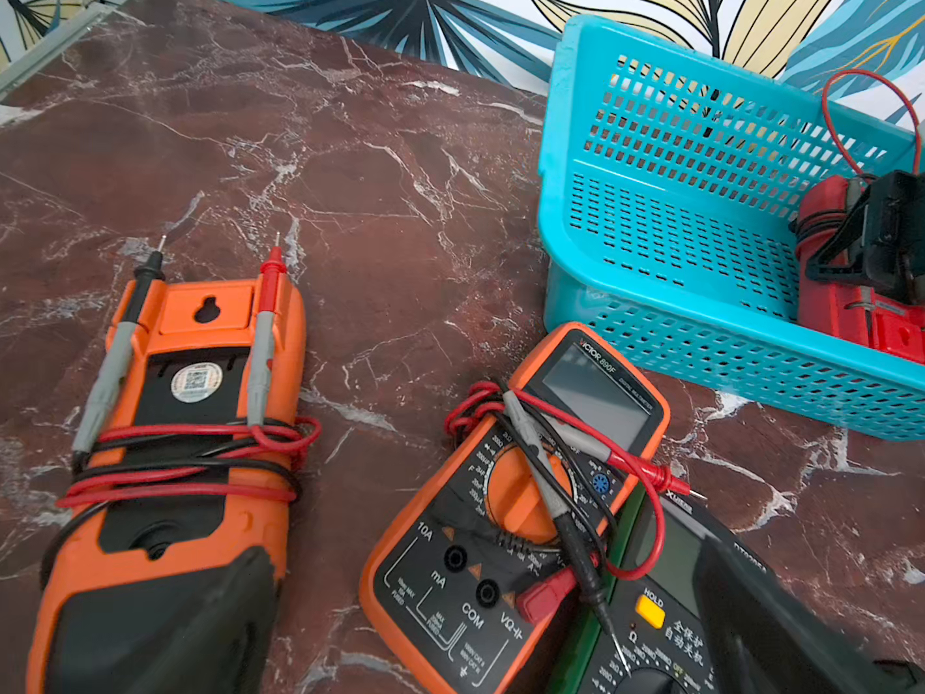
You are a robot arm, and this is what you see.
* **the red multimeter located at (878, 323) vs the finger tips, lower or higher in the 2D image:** Higher
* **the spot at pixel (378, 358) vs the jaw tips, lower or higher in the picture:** Higher
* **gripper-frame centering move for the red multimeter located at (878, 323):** Right by 250 millimetres, then down by 44 millimetres
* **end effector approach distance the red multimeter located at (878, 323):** 184 millimetres
